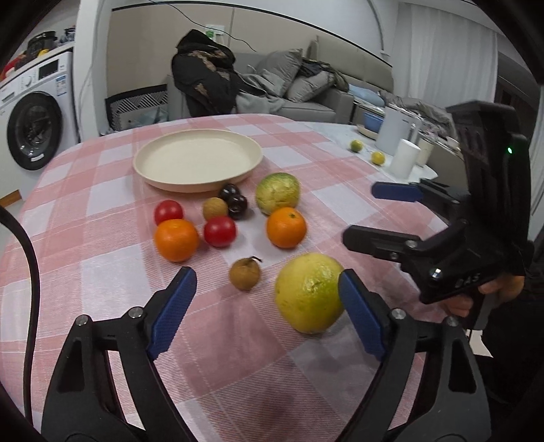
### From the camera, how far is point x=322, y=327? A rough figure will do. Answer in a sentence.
The distance between the lens and point x=322, y=327 is 12cm.

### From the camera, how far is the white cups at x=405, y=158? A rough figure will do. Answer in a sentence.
The distance between the lens and the white cups at x=405, y=158 is 57cm.

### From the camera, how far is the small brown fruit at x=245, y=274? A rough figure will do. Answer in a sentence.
The distance between the lens and the small brown fruit at x=245, y=274 is 15cm.

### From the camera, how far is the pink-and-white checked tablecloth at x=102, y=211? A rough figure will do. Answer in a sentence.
The distance between the lens and the pink-and-white checked tablecloth at x=102, y=211 is 20cm.

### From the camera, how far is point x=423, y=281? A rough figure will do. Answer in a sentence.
The distance between the lens and point x=423, y=281 is 9cm.

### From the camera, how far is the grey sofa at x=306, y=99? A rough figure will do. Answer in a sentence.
The distance between the lens and the grey sofa at x=306, y=99 is 140cm.

